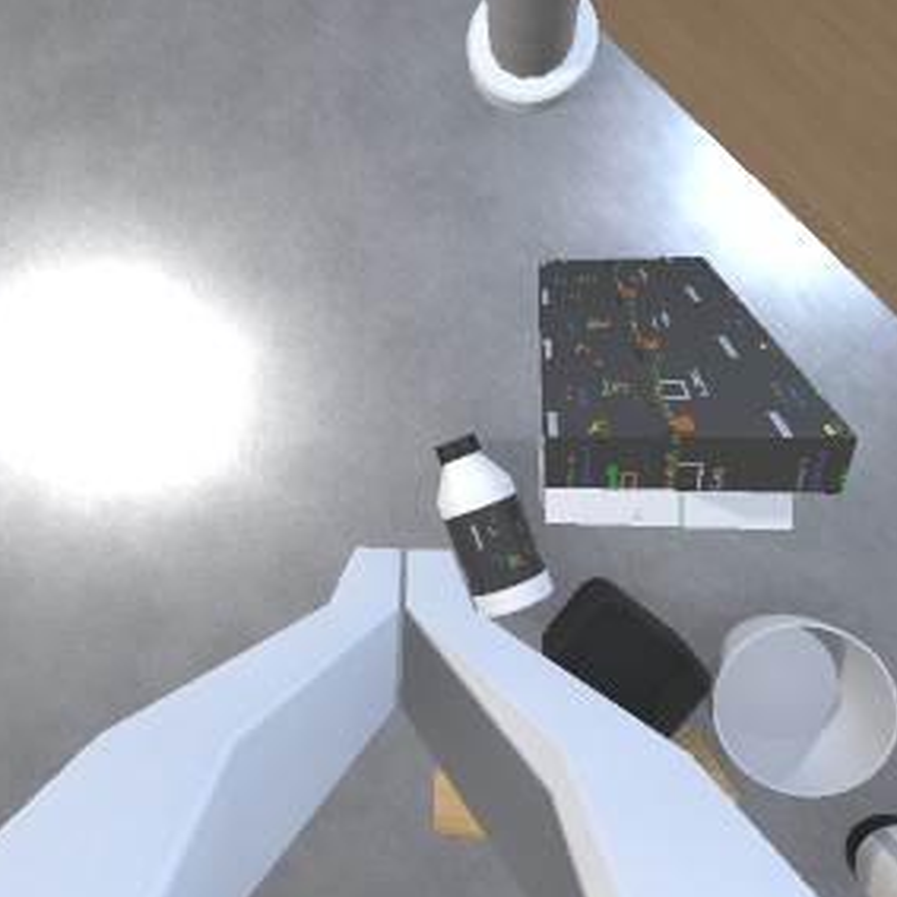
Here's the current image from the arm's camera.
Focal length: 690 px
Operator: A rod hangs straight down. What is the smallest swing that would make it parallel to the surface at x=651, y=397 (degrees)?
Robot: 29 deg
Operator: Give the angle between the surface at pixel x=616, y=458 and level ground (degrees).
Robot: 29 deg
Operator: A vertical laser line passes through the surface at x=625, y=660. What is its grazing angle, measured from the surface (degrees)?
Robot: 90 deg
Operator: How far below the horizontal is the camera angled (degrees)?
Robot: 84 deg
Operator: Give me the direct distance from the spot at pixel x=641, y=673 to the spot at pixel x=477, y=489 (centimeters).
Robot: 18.1 cm
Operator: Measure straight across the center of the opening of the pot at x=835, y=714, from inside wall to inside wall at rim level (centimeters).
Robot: 10.2 cm
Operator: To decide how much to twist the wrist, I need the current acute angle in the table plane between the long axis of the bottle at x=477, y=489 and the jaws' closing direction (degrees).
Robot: 67 deg
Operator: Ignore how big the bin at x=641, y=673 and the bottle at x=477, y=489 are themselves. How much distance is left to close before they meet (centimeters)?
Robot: 1.8 cm
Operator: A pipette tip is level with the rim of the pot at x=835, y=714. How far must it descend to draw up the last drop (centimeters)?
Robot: 5.3 cm
